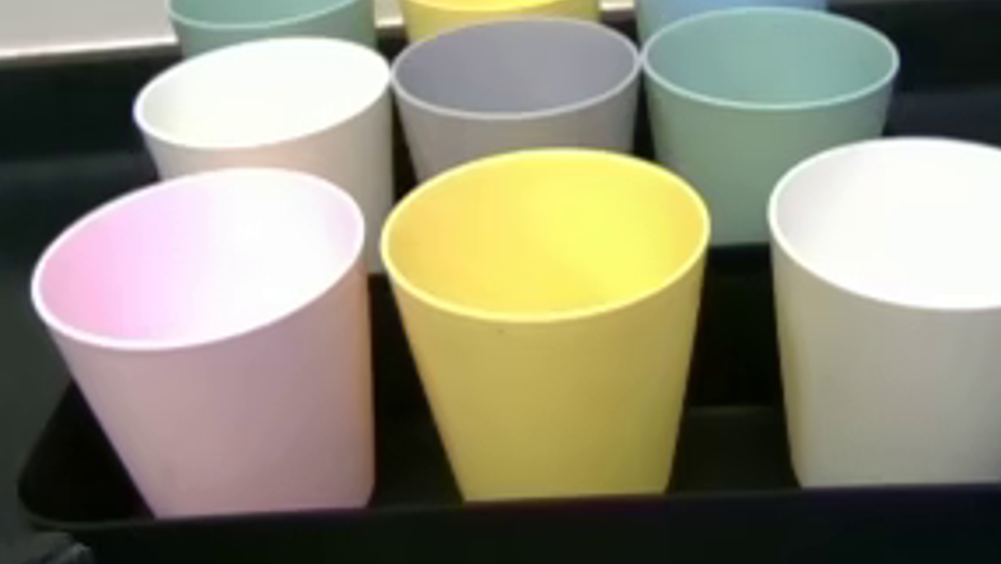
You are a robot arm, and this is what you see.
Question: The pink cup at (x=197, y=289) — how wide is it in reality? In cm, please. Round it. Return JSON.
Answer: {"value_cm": 7}

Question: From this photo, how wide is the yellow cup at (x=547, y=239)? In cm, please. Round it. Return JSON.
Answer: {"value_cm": 6}

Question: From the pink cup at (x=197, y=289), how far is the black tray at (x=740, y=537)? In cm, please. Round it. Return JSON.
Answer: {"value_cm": 15}

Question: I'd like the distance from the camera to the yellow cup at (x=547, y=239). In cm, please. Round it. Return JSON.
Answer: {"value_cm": 30}

